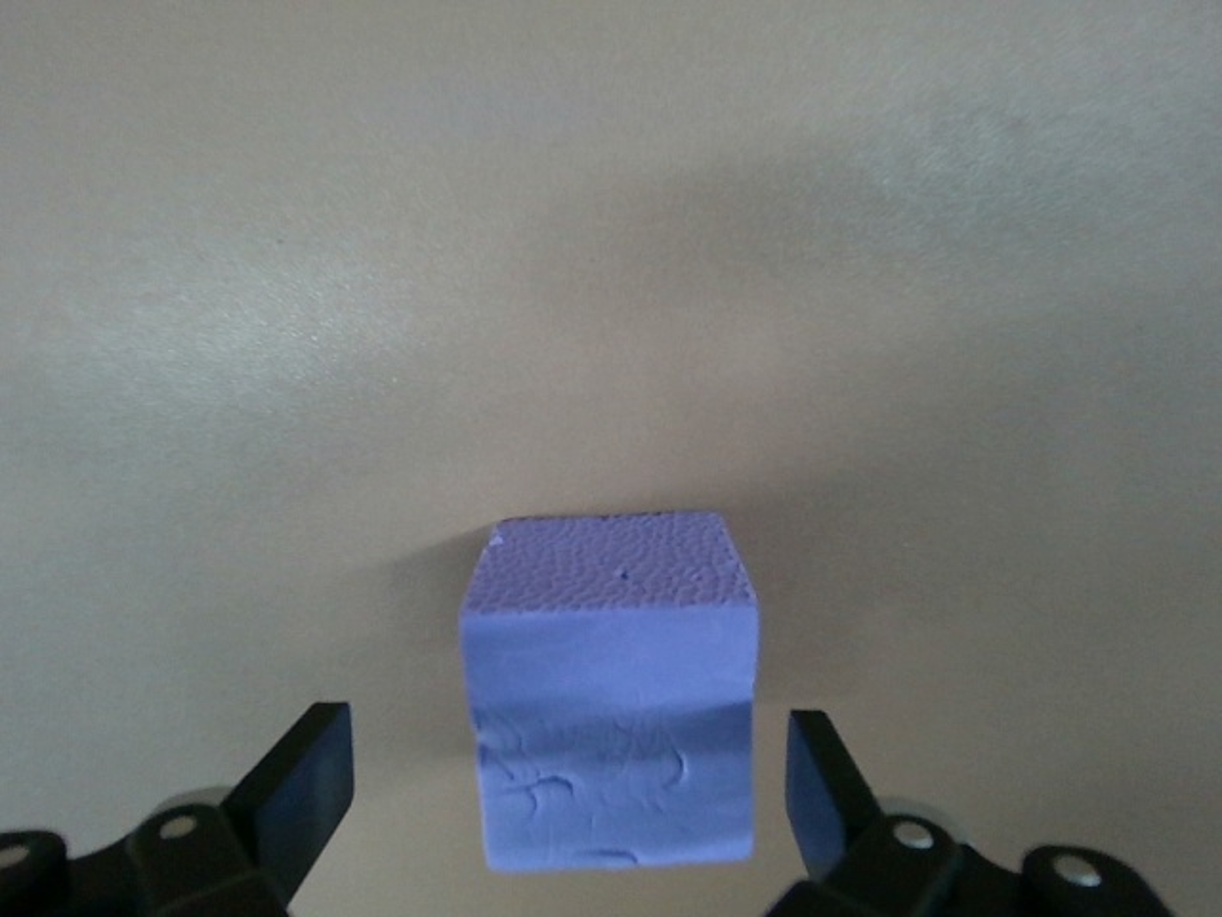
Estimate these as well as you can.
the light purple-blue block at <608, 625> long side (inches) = 3.1
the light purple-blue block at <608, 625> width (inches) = 2.2
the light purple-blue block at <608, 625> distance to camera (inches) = 5.6
